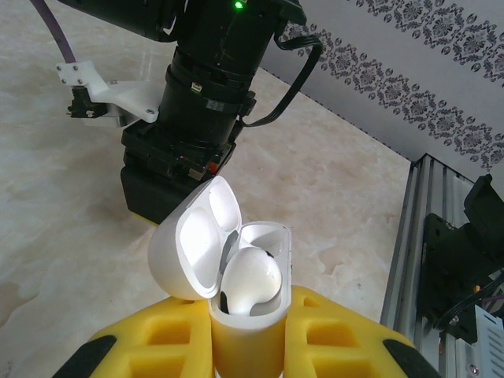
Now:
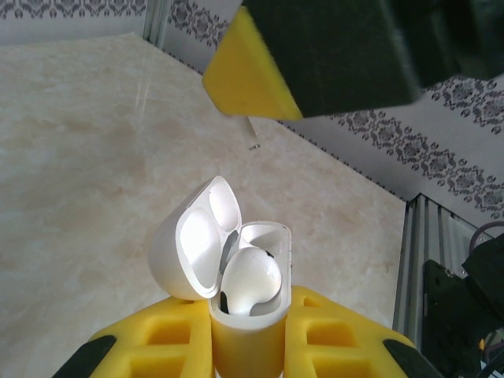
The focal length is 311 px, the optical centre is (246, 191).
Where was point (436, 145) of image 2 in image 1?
[444, 102]
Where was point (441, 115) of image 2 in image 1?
[450, 70]
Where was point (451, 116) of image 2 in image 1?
[461, 71]
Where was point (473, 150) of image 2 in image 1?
[482, 107]
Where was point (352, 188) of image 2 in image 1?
[356, 145]
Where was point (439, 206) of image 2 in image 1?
[445, 166]
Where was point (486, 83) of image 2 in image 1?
[499, 34]
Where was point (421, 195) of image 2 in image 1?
[427, 155]
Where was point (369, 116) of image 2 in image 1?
[376, 73]
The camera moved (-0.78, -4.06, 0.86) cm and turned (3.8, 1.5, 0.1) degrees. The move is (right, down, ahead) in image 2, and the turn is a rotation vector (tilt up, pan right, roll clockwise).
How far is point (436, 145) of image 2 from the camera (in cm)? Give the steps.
Match in image 1: (444, 102)
Lens distortion: small
Without the rotation = (444, 102) rotated by (-3.8, -1.5, -0.1) degrees = (430, 125)
Disparity in y = 125 - 145 = -20 px
Pixels from centre = 125 - 191 = -66 px
Depth = (focal length * move down - pixels from centre * move ahead) / disparity = (311 * (-4.06) - (-66) * 0.86) / (-20) = (-1262.66 - (-56.76)) / (-20) = -1205.9 / (-20) = 60.3 cm
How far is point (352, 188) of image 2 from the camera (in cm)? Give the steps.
Match in image 1: (356, 145)
Lens distortion: small
Without the rotation = (356, 145) rotated by (-3.8, -1.5, -0.1) degrees = (346, 166)
Disparity in y = 166 - 188 = -22 px
Pixels from centre = 166 - 191 = -25 px
Depth = (focal length * move down - pixels from centre * move ahead) / disparity = (311 * (-4.06) - (-25) * 0.86) / (-22) = (-1262.66 - (-21.5)) / (-22) = -1241.16 / (-22) = 56.4 cm
